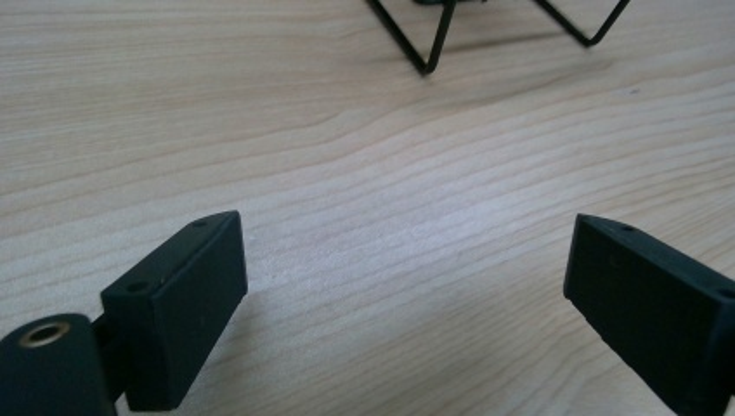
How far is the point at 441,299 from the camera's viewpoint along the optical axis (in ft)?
0.382

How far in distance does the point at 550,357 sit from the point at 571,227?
5.1cm

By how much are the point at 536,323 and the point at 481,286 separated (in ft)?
0.065

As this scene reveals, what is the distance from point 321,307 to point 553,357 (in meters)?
0.071

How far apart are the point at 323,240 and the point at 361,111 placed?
61mm

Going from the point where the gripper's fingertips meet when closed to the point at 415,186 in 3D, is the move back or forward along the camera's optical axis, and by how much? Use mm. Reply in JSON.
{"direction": "forward", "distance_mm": 25}

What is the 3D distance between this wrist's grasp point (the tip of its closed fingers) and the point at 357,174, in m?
0.034

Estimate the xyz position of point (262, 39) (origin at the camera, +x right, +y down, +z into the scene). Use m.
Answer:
(-0.048, -0.077, 0.171)

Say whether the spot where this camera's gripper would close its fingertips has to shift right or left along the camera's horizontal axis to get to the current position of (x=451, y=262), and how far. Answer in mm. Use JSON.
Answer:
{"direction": "right", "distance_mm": 18}

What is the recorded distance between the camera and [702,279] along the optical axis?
6.3 cm

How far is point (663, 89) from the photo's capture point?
198mm

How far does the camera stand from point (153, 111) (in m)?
0.138

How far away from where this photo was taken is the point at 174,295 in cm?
6.3

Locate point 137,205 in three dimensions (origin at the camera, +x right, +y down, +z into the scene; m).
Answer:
(-0.072, -0.001, 0.118)

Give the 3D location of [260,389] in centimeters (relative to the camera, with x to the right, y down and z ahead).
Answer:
(-2.7, 4.6, 9.6)

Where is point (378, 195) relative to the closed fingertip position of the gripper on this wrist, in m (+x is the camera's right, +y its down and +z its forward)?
(-0.006, -0.012, 0.020)

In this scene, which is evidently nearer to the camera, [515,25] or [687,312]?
[687,312]

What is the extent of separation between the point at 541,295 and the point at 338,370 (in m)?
0.070

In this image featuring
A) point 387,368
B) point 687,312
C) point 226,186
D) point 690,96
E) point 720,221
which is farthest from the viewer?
point 690,96

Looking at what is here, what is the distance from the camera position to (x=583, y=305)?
89 mm

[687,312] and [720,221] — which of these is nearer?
[687,312]

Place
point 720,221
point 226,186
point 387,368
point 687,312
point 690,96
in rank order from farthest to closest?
point 690,96, point 720,221, point 226,186, point 387,368, point 687,312

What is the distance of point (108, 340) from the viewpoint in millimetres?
59

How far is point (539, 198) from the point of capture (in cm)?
14.4

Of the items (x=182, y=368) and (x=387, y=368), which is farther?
(x=387, y=368)

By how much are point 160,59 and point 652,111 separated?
0.752ft

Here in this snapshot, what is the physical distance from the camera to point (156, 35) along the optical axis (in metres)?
0.161
